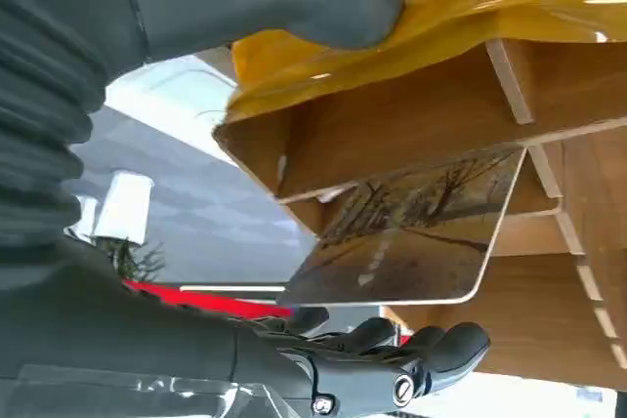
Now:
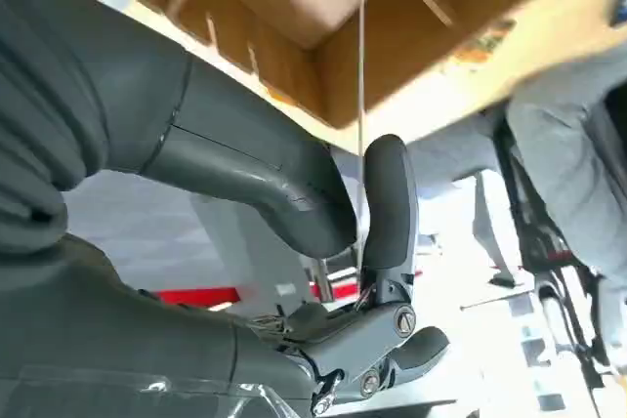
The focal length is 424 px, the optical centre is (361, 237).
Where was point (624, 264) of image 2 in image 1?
out of view
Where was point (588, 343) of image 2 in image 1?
out of view
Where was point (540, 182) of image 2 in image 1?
out of view
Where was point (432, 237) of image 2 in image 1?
hidden
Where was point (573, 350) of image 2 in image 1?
out of view
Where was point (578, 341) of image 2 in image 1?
out of view
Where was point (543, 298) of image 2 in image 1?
out of view
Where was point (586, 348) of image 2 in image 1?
out of view
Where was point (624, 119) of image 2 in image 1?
out of view
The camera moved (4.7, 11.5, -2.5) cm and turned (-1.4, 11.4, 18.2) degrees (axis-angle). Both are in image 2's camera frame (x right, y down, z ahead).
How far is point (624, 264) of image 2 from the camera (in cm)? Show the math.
In image 1: out of view, so can't triangulate
Estimated depth ≈ 62.3 cm
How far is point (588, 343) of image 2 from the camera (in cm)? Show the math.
In image 1: out of view, so can't triangulate
Estimated depth ≈ 176.4 cm
